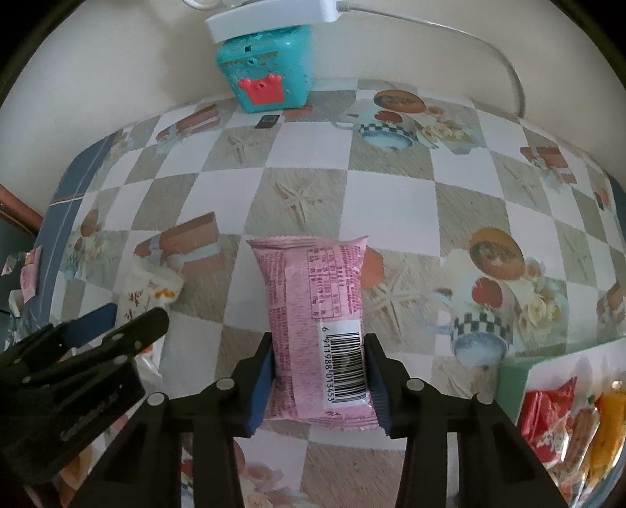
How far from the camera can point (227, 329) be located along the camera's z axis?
0.470 ft

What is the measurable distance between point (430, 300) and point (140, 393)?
0.158m

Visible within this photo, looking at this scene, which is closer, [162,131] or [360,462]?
[360,462]

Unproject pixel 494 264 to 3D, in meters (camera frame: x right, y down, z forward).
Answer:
(0.122, -0.007, 0.133)

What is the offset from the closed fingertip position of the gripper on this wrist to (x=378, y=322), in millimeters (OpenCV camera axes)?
(34, -9, 5)

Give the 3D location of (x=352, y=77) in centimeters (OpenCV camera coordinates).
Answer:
(4.1, -22.7, 20.5)

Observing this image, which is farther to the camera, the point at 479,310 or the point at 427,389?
the point at 479,310

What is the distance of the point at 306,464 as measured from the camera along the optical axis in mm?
114

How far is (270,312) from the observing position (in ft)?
0.355

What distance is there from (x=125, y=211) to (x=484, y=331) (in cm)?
33.4

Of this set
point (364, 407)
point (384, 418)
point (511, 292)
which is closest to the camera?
point (384, 418)

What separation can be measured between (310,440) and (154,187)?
0.258m

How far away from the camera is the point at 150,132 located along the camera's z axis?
0.750 ft

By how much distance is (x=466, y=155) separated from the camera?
0.161 metres

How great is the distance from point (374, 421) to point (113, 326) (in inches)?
7.58

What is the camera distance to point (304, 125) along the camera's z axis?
0.187m

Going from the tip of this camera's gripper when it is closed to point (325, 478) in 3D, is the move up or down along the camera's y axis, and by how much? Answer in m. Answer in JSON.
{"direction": "down", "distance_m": 0.089}

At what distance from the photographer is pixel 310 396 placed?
0.097m

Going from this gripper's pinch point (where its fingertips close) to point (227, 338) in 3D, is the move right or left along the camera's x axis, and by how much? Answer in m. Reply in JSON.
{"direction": "left", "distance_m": 0.058}

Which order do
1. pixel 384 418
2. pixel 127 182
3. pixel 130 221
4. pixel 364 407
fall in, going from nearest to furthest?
pixel 384 418 < pixel 364 407 < pixel 130 221 < pixel 127 182

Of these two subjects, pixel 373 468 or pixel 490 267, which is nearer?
pixel 373 468

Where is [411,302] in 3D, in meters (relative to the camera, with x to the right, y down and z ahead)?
(0.056, 0.016, 0.135)

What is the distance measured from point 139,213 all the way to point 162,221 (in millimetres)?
42

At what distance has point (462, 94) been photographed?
0.181 meters

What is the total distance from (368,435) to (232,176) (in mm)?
212

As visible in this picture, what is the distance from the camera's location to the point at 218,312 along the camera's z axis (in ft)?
0.482

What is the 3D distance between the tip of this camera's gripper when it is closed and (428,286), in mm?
73
